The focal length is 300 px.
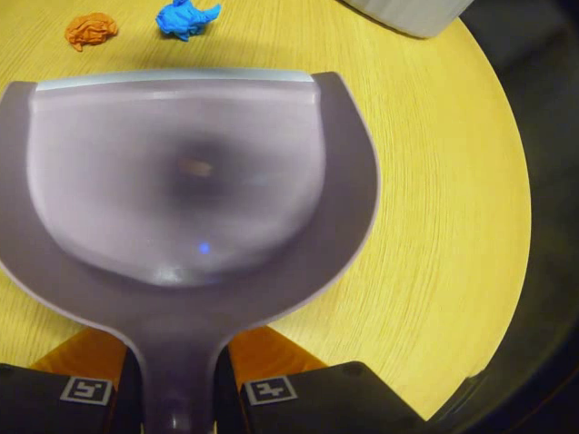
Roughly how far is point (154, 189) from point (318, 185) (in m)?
0.093

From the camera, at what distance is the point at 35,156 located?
0.115m

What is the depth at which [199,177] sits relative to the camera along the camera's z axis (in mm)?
148

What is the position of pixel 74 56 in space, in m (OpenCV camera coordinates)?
(-0.140, -0.129, 0.131)

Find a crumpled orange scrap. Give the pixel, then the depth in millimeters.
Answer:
(90, 30), 124 millimeters

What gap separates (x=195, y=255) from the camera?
0.144 m

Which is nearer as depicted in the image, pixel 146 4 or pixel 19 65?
pixel 19 65

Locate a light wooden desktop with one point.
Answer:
(439, 211)

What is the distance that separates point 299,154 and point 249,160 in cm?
3.1

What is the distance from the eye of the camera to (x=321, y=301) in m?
0.164

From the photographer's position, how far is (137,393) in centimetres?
6.9

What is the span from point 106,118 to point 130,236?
79 millimetres

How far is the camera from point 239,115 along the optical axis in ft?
0.513

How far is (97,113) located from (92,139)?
19 millimetres

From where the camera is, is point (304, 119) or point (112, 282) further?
point (304, 119)

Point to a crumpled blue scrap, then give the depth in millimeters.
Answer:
[185,17], 143 millimeters

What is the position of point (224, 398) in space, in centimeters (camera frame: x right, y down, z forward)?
(-1.3, 6.5, 7.4)

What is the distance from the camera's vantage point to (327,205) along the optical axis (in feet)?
0.535

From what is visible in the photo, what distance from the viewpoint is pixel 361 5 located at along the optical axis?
8.59 inches

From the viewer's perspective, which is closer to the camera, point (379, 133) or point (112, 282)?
point (112, 282)
